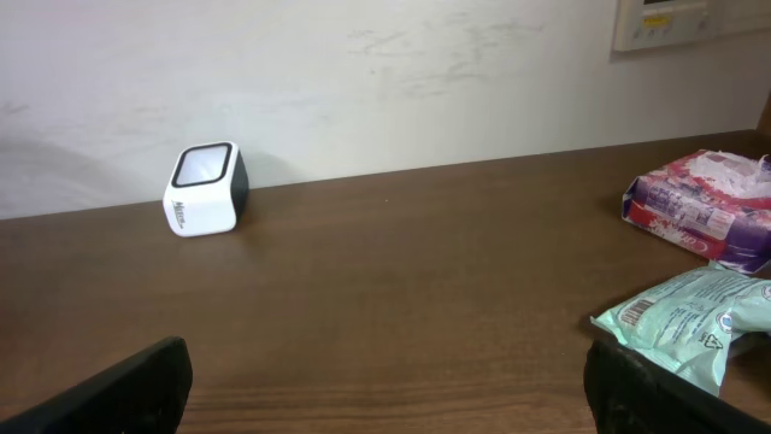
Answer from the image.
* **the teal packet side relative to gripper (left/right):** Right
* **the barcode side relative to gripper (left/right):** Right
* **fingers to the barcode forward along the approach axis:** 15 centimetres
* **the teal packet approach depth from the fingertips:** 13 centimetres
